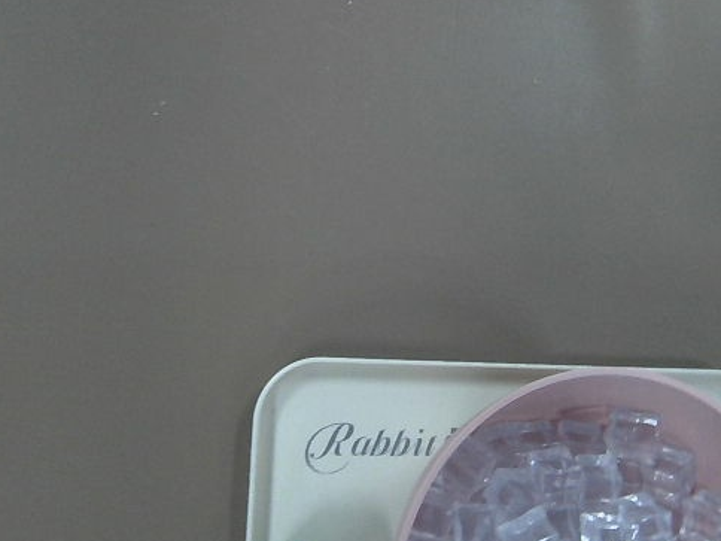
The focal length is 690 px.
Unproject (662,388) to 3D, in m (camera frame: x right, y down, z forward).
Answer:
(0.140, 0.055, 0.319)

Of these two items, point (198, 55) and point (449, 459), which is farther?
point (198, 55)

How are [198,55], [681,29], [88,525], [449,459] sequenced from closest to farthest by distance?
[449,459]
[88,525]
[198,55]
[681,29]

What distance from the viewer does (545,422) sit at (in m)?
0.363

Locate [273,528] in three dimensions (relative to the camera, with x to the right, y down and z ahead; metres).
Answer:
(-0.047, 0.138, 0.366)

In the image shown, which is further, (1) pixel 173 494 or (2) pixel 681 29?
(2) pixel 681 29

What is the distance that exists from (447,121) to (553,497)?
22.4 cm

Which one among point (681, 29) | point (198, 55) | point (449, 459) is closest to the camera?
point (449, 459)

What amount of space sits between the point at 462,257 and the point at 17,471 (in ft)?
0.881

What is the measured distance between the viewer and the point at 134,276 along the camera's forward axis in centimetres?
37.8

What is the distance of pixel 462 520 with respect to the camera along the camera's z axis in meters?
0.324

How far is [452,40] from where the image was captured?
43.3 cm

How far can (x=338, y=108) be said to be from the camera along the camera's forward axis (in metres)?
0.414

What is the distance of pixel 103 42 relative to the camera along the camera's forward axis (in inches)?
15.61

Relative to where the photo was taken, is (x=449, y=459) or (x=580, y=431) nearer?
(x=449, y=459)

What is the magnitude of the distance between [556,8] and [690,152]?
126 millimetres

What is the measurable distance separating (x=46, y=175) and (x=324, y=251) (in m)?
0.155

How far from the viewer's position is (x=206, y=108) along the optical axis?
40.0 centimetres

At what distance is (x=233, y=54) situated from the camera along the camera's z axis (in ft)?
1.339

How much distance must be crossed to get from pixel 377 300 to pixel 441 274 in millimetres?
42

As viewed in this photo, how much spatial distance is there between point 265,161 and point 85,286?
0.395 feet

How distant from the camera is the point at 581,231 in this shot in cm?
42.7

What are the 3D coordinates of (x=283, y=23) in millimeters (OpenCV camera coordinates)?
(-45, -145, 417)
